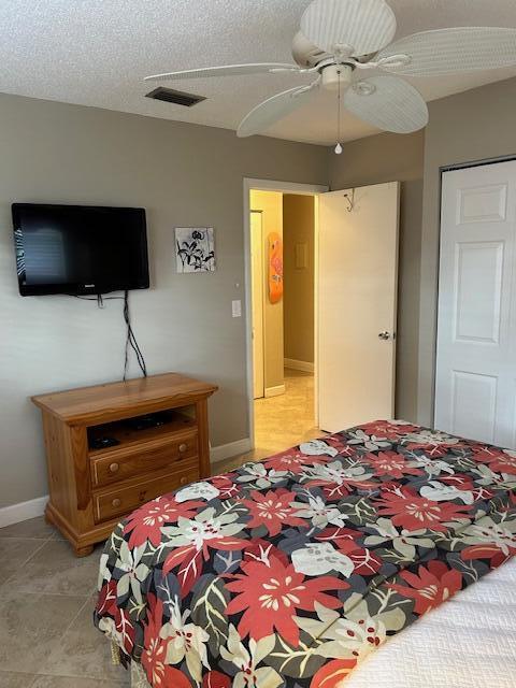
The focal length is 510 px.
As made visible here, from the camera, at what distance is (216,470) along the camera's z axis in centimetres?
372

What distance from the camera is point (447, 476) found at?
1938 mm

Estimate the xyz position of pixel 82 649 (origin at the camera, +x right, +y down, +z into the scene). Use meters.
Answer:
(-0.70, 1.22, 2.03)

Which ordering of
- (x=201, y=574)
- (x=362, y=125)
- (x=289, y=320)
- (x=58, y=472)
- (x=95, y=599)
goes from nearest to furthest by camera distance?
(x=201, y=574)
(x=95, y=599)
(x=58, y=472)
(x=362, y=125)
(x=289, y=320)

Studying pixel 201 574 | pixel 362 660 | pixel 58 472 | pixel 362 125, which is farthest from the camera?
pixel 362 125

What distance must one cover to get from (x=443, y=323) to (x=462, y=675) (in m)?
2.50

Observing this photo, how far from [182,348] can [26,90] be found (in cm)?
180

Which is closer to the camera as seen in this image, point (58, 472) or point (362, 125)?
point (58, 472)

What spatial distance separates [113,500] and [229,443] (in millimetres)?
1369

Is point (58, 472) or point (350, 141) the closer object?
point (58, 472)

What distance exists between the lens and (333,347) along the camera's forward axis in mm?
4320

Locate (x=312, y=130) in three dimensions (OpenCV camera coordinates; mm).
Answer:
(399, -1569, 3729)

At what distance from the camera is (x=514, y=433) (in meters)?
2.98

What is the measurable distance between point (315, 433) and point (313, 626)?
3.34m

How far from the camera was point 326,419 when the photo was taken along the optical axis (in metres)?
4.49

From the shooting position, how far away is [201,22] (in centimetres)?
197

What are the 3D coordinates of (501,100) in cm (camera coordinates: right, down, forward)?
(136, -136, 284)

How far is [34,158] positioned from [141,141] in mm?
692

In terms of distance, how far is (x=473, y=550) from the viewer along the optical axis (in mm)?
1456

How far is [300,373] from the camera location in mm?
7098

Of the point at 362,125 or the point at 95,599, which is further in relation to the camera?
the point at 362,125

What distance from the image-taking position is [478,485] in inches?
73.1

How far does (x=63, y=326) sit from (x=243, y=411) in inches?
62.4
